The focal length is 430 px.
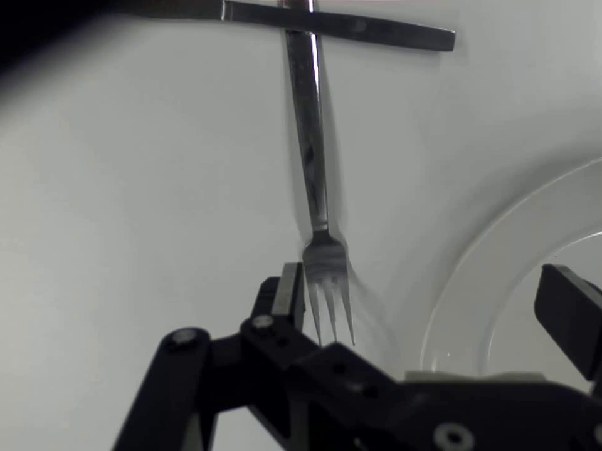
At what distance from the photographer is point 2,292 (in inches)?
9.93

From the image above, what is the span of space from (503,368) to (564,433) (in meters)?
0.206

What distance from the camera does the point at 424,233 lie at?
0.791ft

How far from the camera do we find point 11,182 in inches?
9.35

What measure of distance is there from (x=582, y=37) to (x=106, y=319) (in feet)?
0.993

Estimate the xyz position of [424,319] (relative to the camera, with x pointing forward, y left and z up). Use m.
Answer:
(0.254, -0.075, -0.057)

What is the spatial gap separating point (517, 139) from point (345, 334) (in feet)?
0.489

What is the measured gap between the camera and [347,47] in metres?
0.217

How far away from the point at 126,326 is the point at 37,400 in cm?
7.4

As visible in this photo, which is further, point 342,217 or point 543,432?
point 342,217

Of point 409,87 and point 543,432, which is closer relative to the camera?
point 543,432

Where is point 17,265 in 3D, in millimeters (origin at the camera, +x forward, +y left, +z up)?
(248, 155, -22)

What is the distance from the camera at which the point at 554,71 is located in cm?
21.8

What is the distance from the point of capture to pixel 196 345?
10.9 centimetres

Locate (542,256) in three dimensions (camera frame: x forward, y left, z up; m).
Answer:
(0.235, -0.138, -0.018)

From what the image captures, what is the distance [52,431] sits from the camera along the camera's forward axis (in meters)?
0.275

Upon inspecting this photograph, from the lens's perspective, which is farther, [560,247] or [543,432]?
[560,247]

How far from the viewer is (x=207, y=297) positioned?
25.2 centimetres

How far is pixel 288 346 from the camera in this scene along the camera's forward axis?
105 millimetres

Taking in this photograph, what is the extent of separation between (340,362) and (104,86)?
0.198 metres

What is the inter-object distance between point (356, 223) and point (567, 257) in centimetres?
12.4
